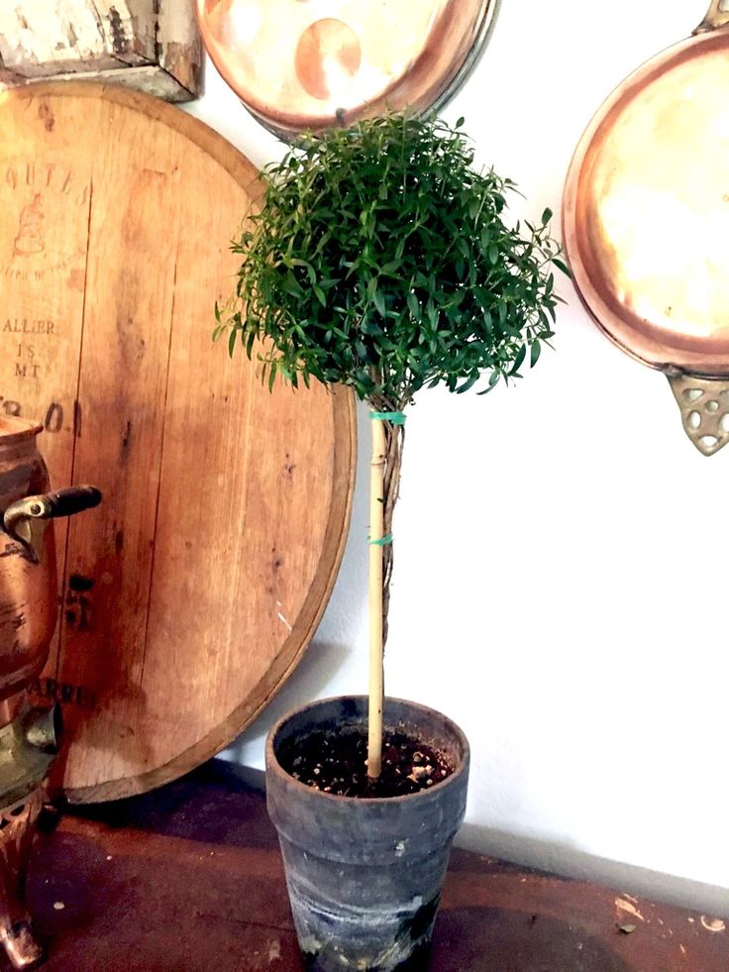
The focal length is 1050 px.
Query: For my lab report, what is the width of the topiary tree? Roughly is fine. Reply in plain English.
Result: My estimate is 23 centimeters.
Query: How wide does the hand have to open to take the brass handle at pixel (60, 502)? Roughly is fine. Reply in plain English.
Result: I'd say 2 centimeters.
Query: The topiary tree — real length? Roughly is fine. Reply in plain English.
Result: I'd put the topiary tree at 45 centimeters.
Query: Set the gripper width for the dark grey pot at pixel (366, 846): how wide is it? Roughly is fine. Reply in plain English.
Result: I'd put it at 12 centimeters.
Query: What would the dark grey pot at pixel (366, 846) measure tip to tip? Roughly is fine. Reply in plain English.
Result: close to 20 centimeters
